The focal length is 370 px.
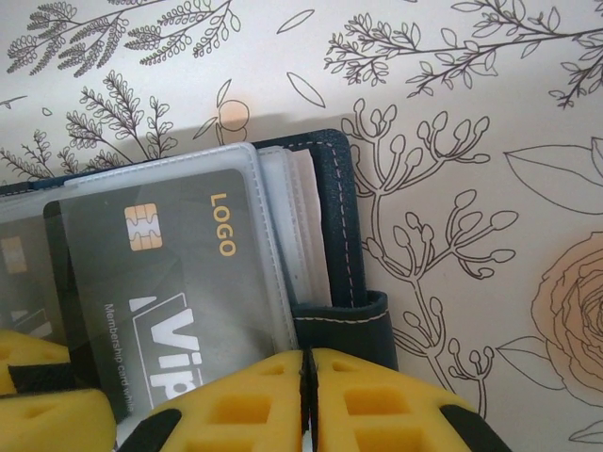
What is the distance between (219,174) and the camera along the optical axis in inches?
3.41

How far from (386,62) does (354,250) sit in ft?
0.156

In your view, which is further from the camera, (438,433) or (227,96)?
(227,96)

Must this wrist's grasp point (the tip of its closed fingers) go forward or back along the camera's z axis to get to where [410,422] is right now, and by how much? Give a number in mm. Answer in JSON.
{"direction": "back", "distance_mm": 35}

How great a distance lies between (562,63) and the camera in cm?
8.1

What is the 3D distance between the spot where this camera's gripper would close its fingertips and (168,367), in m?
0.036

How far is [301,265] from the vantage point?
0.087 meters

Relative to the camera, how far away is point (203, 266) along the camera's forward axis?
0.291ft

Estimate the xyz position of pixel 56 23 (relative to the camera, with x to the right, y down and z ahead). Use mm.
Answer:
(-81, -66, 119)

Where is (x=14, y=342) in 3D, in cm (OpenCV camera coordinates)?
(-8.1, 3.2, 10.1)

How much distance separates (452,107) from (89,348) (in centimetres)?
11.1

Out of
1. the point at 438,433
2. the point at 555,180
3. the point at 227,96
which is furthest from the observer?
the point at 227,96

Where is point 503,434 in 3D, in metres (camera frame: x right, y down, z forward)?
(0.048, 0.050, 0.088)

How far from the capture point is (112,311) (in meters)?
0.094

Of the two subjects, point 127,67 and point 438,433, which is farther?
point 127,67

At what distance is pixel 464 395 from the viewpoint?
0.090 metres

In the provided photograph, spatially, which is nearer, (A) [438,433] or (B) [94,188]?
(A) [438,433]

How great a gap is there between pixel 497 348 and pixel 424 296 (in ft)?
0.068

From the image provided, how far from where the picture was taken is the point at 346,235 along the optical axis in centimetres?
8.8

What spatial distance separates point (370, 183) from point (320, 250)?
2.2cm

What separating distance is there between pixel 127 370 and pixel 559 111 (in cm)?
12.2

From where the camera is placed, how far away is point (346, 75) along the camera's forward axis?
94mm

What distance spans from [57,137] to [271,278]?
0.301 ft

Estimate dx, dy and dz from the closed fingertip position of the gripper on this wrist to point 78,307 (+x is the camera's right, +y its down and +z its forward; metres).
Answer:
(-0.060, -0.014, 0.002)

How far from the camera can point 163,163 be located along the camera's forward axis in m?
0.089

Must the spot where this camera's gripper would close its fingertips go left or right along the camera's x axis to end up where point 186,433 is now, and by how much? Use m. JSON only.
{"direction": "left", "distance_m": 0.019}

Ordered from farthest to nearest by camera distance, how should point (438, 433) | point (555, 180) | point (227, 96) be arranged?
point (227, 96) > point (555, 180) > point (438, 433)
